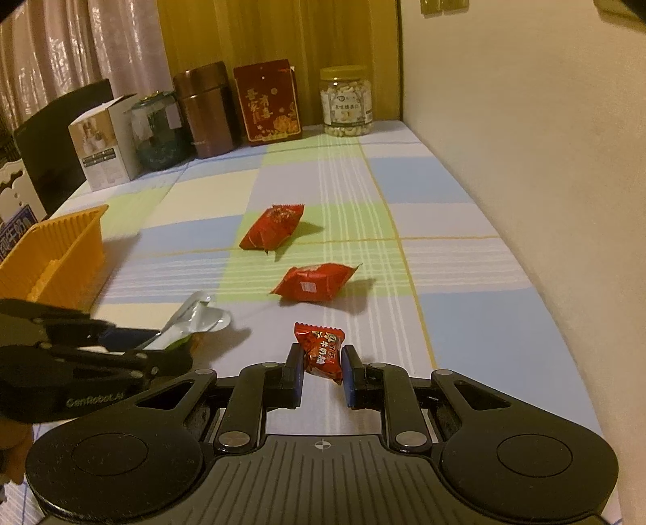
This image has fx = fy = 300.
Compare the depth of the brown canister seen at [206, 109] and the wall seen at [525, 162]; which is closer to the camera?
The wall.
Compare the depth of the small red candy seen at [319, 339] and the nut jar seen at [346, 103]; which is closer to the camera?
The small red candy.
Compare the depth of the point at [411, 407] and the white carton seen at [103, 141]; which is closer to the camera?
The point at [411, 407].
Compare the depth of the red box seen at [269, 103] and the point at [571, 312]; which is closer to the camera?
The point at [571, 312].
